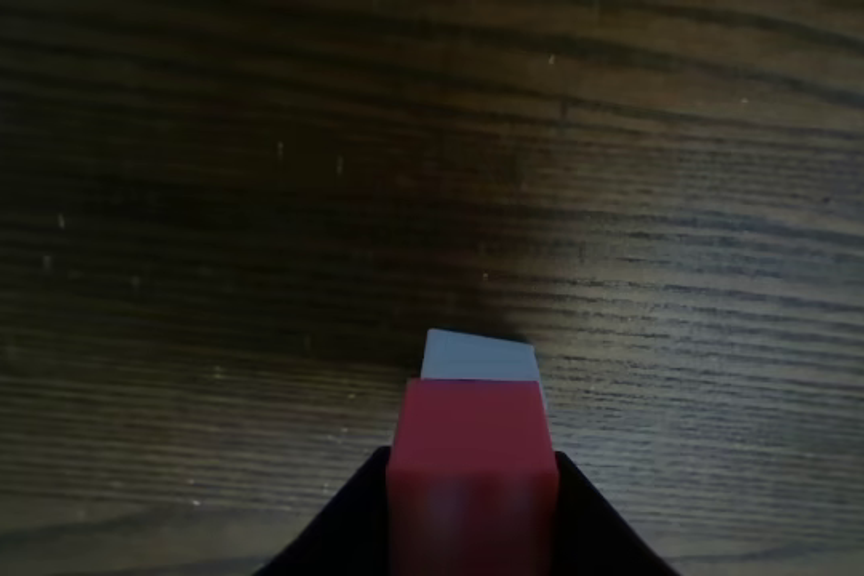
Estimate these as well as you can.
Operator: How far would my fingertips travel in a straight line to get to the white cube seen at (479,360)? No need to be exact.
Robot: I'd put it at 1 in.
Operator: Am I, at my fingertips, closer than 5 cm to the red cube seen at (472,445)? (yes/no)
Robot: yes
